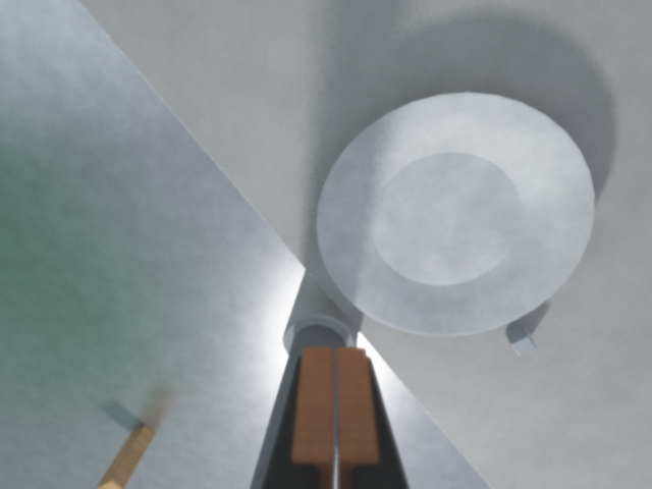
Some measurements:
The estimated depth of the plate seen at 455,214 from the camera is 38.0 centimeters.
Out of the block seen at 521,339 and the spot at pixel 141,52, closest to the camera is the spot at pixel 141,52.
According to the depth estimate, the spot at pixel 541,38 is 30.8 centimeters from the camera.
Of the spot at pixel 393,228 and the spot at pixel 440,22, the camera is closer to the spot at pixel 440,22.
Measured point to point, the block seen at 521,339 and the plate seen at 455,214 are 15.9 centimeters apart.
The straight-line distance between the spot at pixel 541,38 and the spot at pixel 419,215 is 17.3 centimeters.
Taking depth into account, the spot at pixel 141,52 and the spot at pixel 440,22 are 26.1 centimeters apart.
